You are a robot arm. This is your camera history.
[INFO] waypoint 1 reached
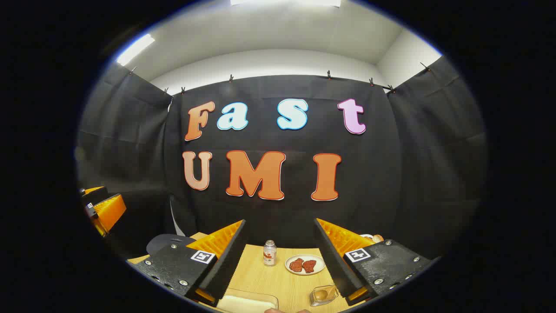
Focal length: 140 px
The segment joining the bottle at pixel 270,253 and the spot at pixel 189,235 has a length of 838 millimeters.
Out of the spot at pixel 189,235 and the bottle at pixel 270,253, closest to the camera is the bottle at pixel 270,253.
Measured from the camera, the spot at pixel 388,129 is 721 millimeters away.
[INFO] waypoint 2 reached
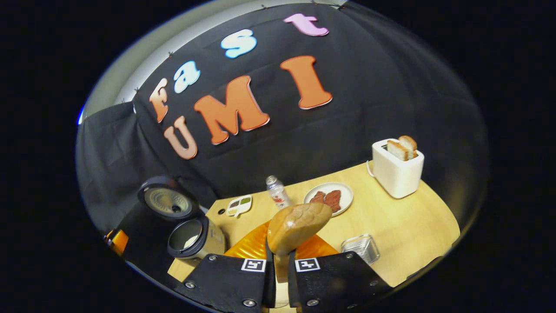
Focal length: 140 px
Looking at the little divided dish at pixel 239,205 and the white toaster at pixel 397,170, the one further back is the little divided dish.
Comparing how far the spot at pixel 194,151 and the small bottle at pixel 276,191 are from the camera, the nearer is the small bottle at pixel 276,191.
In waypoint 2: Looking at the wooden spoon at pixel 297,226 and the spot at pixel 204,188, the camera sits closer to the wooden spoon at pixel 297,226.
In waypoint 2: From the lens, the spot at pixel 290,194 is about 672 millimeters away.
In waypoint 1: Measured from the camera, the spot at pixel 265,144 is 805 millimeters away.
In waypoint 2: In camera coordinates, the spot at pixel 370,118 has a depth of 558 millimeters.
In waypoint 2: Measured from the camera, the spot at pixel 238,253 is 80 millimeters away.
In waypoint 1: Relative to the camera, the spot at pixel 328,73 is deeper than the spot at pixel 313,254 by 274 millimeters.
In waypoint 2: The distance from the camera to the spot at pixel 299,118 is 616 millimeters.
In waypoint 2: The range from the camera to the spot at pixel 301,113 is 604 millimeters.
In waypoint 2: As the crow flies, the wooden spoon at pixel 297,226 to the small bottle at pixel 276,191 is 431 millimeters.
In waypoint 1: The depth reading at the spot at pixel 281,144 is 794 millimeters.
